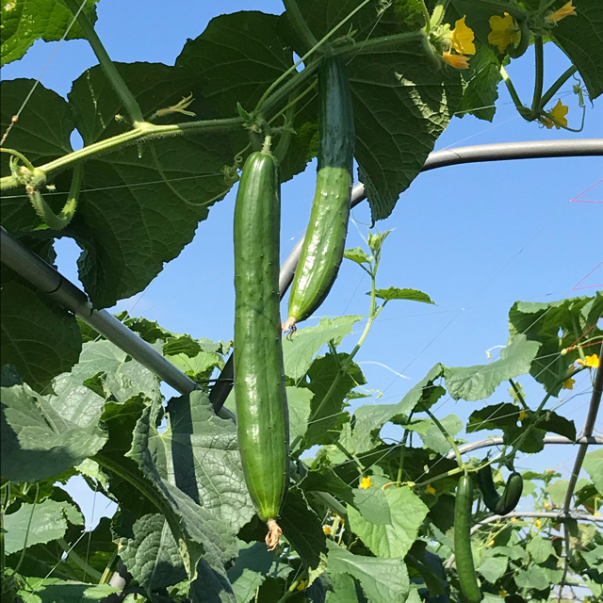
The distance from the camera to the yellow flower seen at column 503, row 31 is seventy-eight centimetres.
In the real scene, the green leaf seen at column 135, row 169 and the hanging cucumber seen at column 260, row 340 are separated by twenty centimetres, point to point.
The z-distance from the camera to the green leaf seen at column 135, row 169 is seventy-two centimetres.
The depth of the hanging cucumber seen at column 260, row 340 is fifty-eight centimetres.
